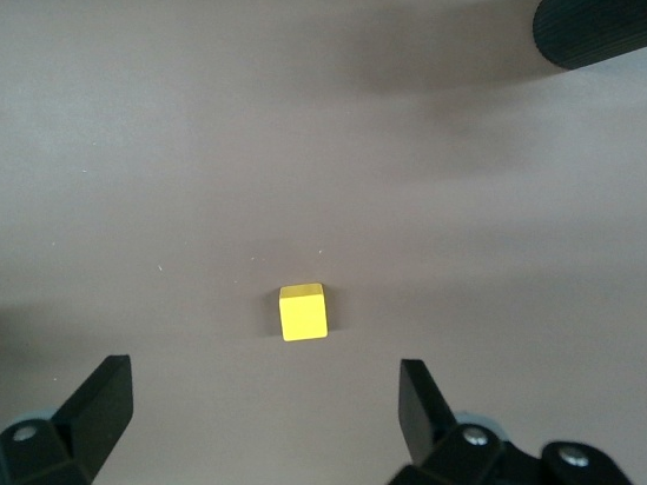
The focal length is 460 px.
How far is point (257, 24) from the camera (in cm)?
51.3
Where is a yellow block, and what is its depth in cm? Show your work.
Position in the image: (301, 301)
Edge pixels: (300, 286), (305, 338)
Size in the image = √((305 − 300)² + (338 − 286)²) = 52 px
True size ≈ 5.9 cm
Depth = focal length × true size ÷ size in the image = 460 × 5.9 ÷ 52 = 52.2 cm
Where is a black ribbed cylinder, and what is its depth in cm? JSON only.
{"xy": [609, 11], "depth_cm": 39.1}
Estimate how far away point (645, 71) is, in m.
0.52
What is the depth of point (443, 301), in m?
0.55
